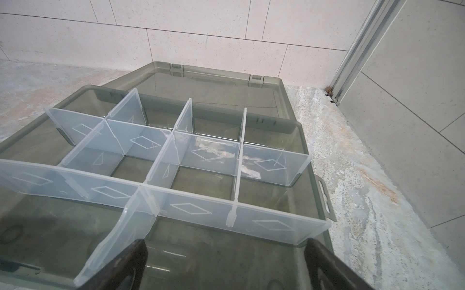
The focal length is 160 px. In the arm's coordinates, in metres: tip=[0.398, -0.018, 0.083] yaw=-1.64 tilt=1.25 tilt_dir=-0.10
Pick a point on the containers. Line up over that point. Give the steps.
Containers: at (206, 180)
Spot straight below the gripper: (216, 275)
Offset right in the picture: about -0.016 m
Offset up in the picture: about 0.091 m
Picture right, in the arm's axes = (cos(yaw), sin(yaw)) = (cos(-1.64), sin(-1.64)) = (-0.069, -0.998)
Picture up, in the arm's axes = (-sin(yaw), cos(yaw)) = (0.998, -0.069)
Move = offset right * picture right + offset up * picture up = -0.016 * (-0.069, -0.998) + 0.091 * (0.998, -0.069) = (0.092, 0.010) m
New position = tip + move = (0.398, -0.018) + (0.092, 0.010) = (0.490, -0.008) m
Distance to move = sqrt(0.092^2 + 0.010^2) = 0.093 m
Lined up before the move (within 0.02 m)? 0.093 >= 0.02, so no
